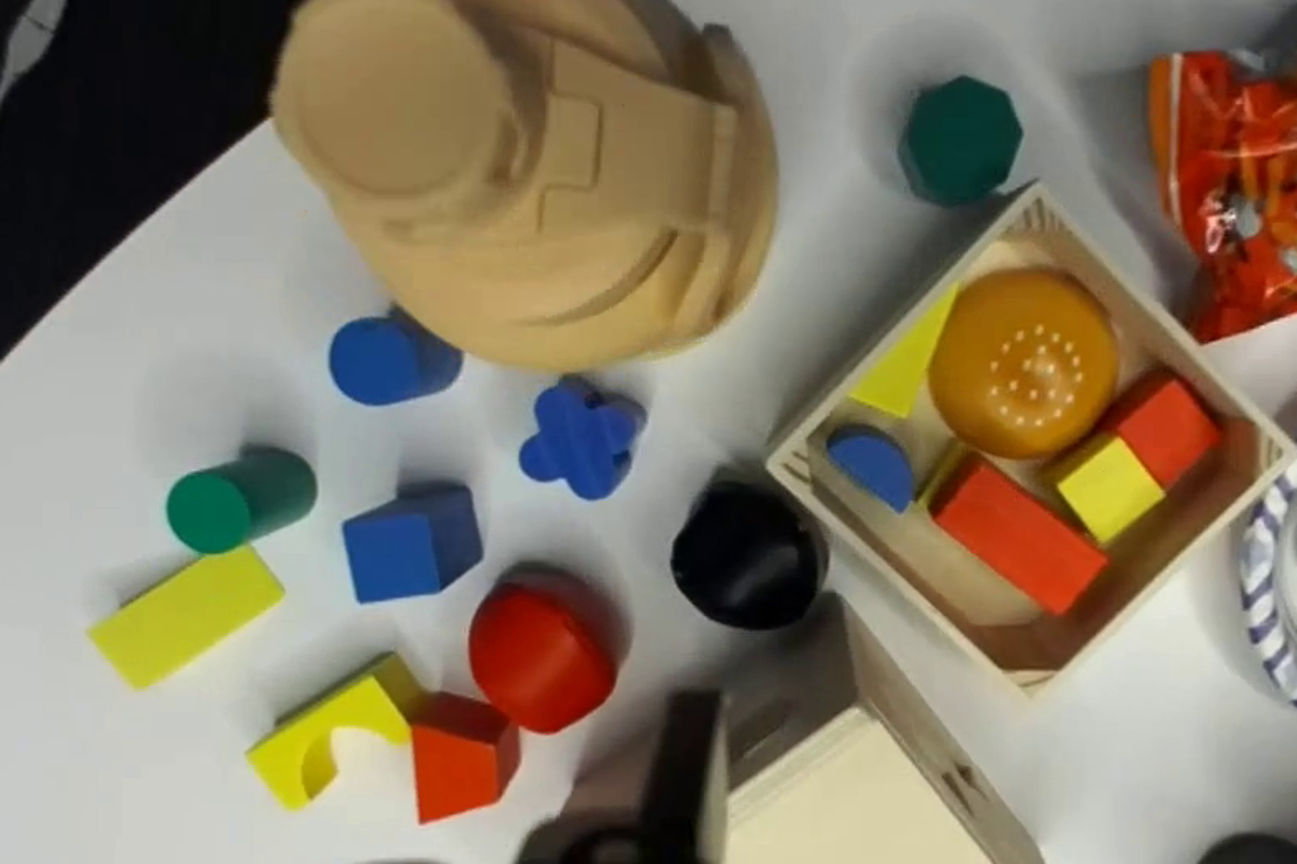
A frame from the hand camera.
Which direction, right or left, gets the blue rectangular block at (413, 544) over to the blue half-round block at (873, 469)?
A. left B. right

B

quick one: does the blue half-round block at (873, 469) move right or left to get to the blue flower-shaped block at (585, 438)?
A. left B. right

A

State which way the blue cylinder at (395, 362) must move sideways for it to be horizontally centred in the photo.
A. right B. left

A

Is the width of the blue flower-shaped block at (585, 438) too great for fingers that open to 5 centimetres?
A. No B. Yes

A

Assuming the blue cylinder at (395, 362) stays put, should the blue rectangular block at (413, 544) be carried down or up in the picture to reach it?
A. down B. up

B

